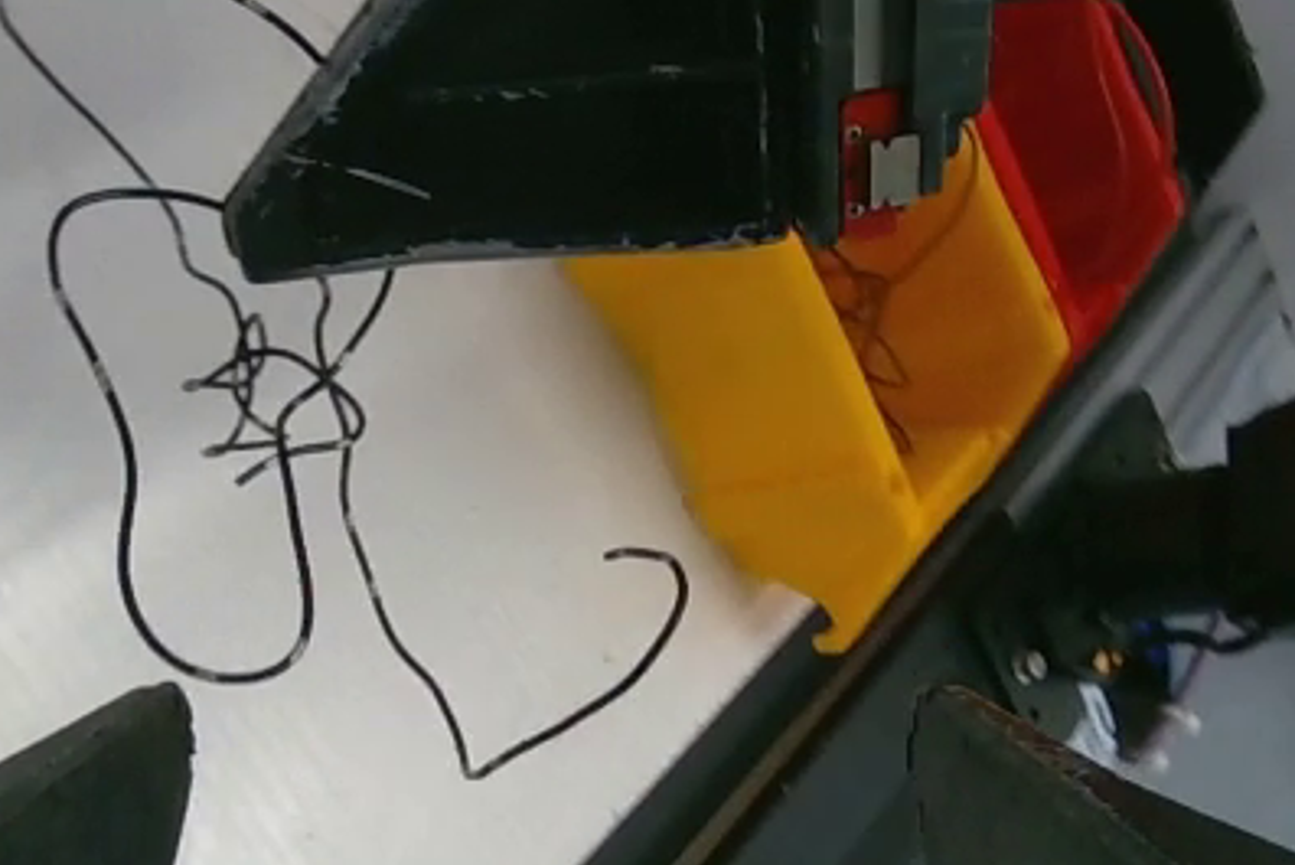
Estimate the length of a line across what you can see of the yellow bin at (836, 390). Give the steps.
Real span ≈ 13.6 cm
Edges: (679, 470), (1041, 282)
Apparent span = √((1041 - 679)² + (470 - 282)²) = 408 px
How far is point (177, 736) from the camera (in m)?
0.14
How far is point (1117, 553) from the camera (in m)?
0.53
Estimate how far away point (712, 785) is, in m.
0.41
